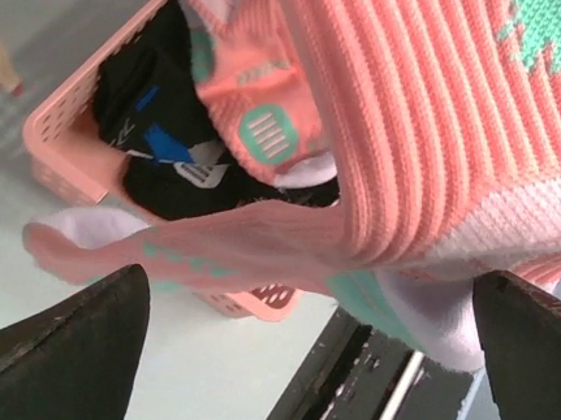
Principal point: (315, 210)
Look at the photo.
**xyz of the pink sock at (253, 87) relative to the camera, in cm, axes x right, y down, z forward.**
(-5.2, -10.3, 47.1)

